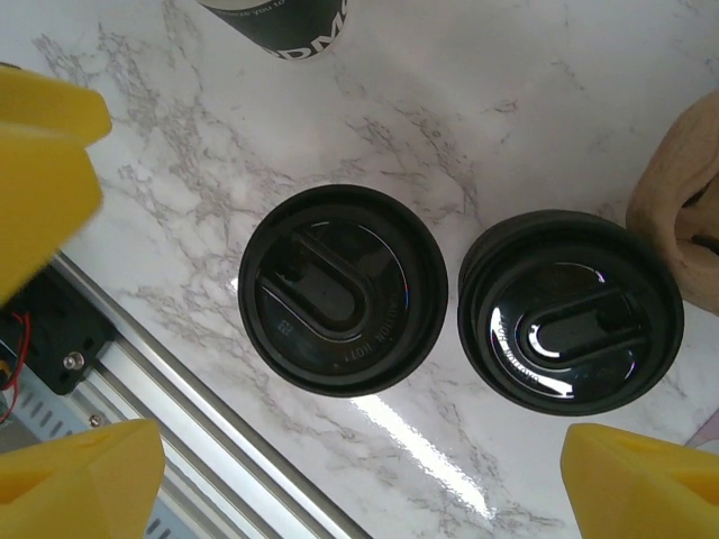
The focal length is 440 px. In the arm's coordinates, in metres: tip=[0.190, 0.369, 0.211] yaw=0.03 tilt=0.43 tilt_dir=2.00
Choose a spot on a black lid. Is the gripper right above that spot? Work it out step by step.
Black lid: at (343, 291)
Going straight down, the gripper lands at: (398, 360)
Gap right in the picture: about -0.021 m
Gap up in the picture: about 0.027 m
Picture right, in the arm's axes = (cos(yaw), sin(yaw)) = (cos(0.03), sin(0.03)) = (1.000, 0.030)
Picture up, in the arm's axes = (-sin(yaw), cos(yaw)) = (-0.030, 1.000)
Move = gap right * picture right + gap up * picture up = -0.021 * (1.000, 0.030) + 0.027 * (-0.030, 1.000) = (-0.022, 0.026) m
New position = tip + move = (0.190, 0.369) + (-0.022, 0.026) = (0.168, 0.395) m
Distance to move = sqrt((-0.022)^2 + 0.026^2) = 0.034 m
Lined up (within 0.02 m)? 0.034 >= 0.02, so no
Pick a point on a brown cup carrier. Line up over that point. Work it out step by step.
Brown cup carrier: at (672, 210)
Going straight down, the gripper lands at: (398, 360)
Gap right in the picture: about 0.116 m
Gap up in the picture: about 0.060 m
Picture right, in the arm's axes = (cos(yaw), sin(yaw)) = (cos(0.03), sin(0.03)) = (1.000, 0.030)
Picture up, in the arm's axes = (-sin(yaw), cos(yaw)) = (-0.030, 1.000)
Move = gap right * picture right + gap up * picture up = 0.116 * (1.000, 0.030) + 0.060 * (-0.030, 1.000) = (0.114, 0.063) m
New position = tip + move = (0.190, 0.369) + (0.114, 0.063) = (0.304, 0.432) m
Distance to move = sqrt(0.114^2 + 0.063^2) = 0.130 m
Already lined up (within 0.02 m)? 0.130 >= 0.02, so no
